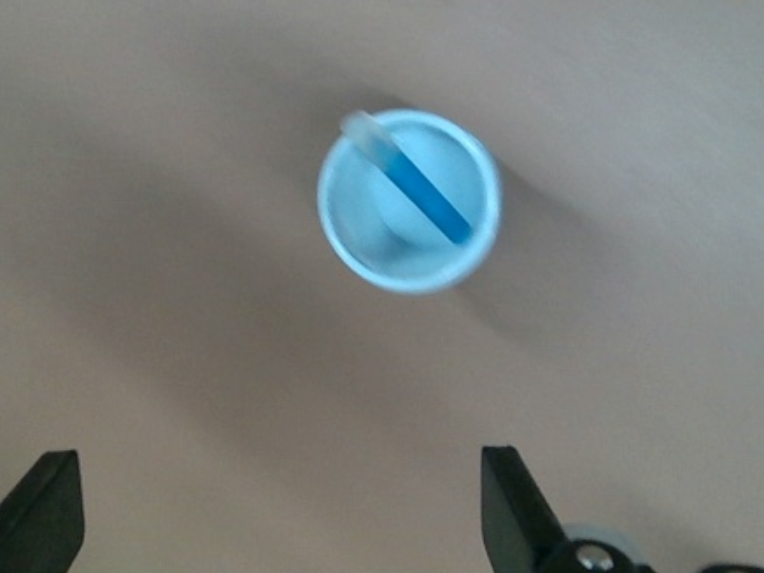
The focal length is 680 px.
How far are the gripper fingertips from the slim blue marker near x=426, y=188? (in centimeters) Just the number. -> 23.0
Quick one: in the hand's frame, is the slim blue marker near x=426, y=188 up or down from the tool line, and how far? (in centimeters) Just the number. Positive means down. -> -4.8
